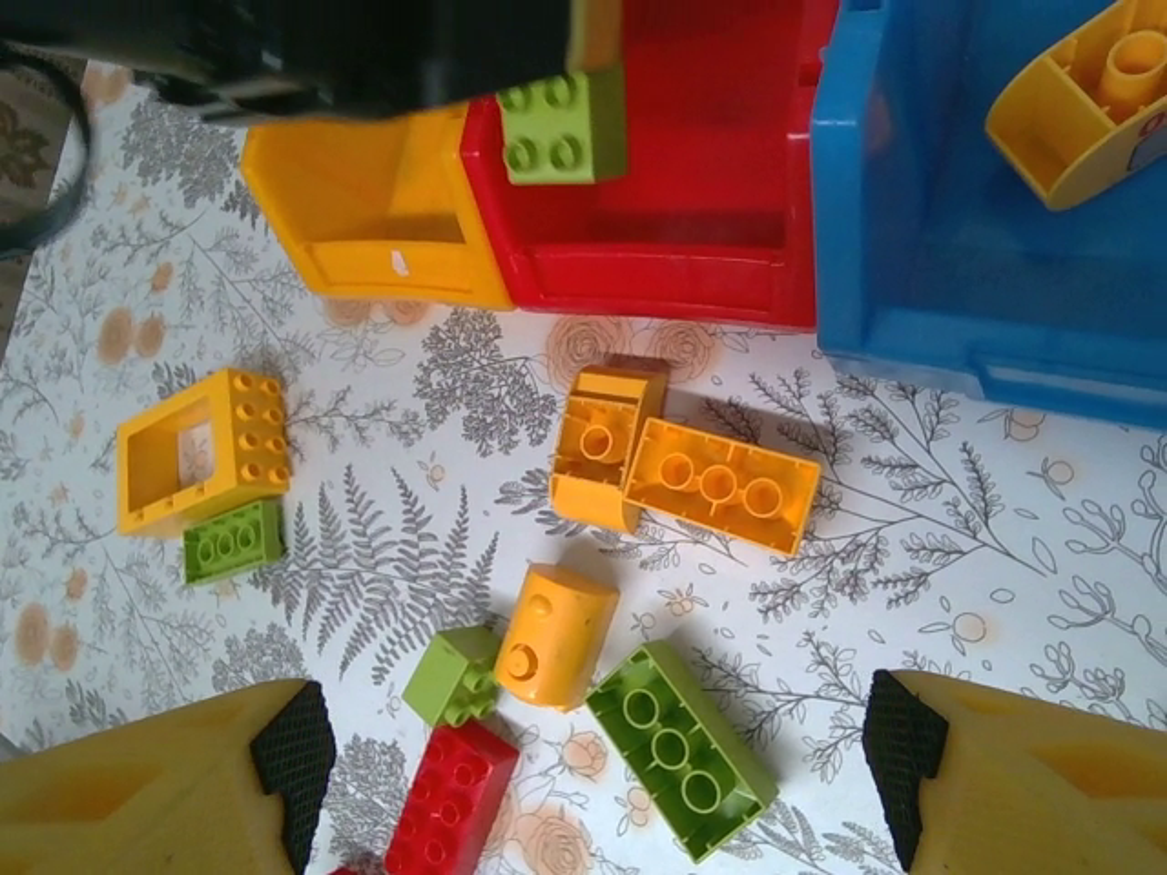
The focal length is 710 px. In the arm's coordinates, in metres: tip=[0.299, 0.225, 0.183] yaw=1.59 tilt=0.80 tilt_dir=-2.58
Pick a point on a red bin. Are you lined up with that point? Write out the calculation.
Red bin: pixel (712, 219)
Spot straight below the gripper: (828, 636)
Gap right in the image ≈ -0.029 m
Gap up in the image ≈ 0.159 m
Image right, in the arm's axes = (cos(yaw), sin(yaw)) = (cos(1.59), sin(1.59)) = (-0.019, 1.000)
Image up, in the arm's axes = (-sin(yaw), cos(yaw)) = (-1.000, -0.019)
Move = gap right * image right + gap up * image up = -0.029 * (-0.019, 1.000) + 0.159 * (-1.000, -0.019) = (-0.158, -0.032) m
Goal = tip + move = (0.299, 0.225) + (-0.158, -0.032) = (0.141, 0.193) m
Distance to move = sqrt((-0.158)^2 + (-0.032)^2) = 0.161 m
Lined up (within 0.02 m)? 0.161 >= 0.02, so no
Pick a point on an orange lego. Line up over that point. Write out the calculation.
Orange lego: pixel (1085, 92)
Spot straight below the gripper: (828, 636)
Gap right in the image ≈ 0.090 m
Gap up in the image ≈ 0.149 m
Image right, in the arm's axes = (cos(yaw), sin(yaw)) = (cos(1.59), sin(1.59)) = (-0.019, 1.000)
Image up, in the arm's axes = (-sin(yaw), cos(yaw)) = (-1.000, -0.019)
Move = gap right * image right + gap up * image up = 0.090 * (-0.019, 1.000) + 0.149 * (-1.000, -0.019) = (-0.151, 0.087) m
Goal = tip + move = (0.299, 0.225) + (-0.151, 0.087) = (0.148, 0.312) m
Distance to move = sqrt((-0.151)^2 + 0.087^2) = 0.174 m
Lined up before the move (within 0.02 m)? 0.174 >= 0.02, so no
